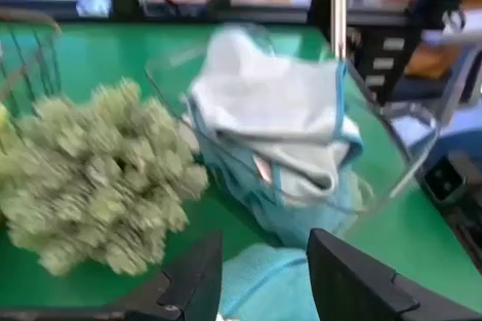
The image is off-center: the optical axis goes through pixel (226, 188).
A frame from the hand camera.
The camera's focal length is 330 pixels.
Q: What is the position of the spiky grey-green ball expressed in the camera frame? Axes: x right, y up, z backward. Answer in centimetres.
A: (-7.4, 0.9, -20.1)
